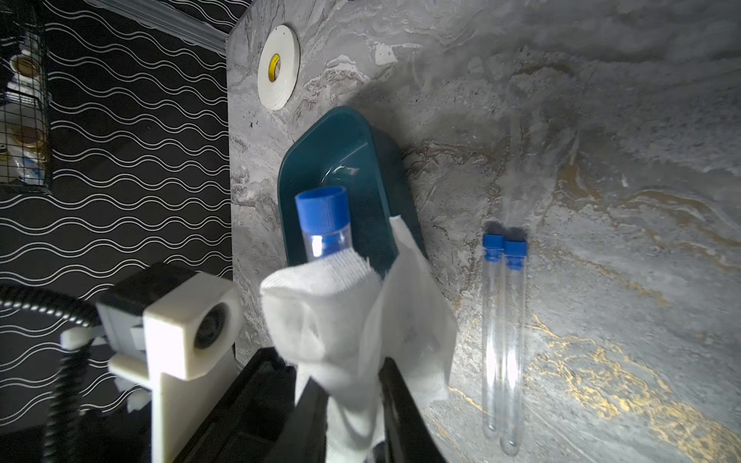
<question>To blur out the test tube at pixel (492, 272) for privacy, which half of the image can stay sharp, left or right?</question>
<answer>left</answer>
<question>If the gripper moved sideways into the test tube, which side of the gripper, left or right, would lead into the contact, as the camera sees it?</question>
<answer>right</answer>
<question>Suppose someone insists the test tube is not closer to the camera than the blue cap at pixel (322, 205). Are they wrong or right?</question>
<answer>right</answer>
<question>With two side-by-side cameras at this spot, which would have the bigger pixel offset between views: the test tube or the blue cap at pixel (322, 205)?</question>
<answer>the blue cap</answer>
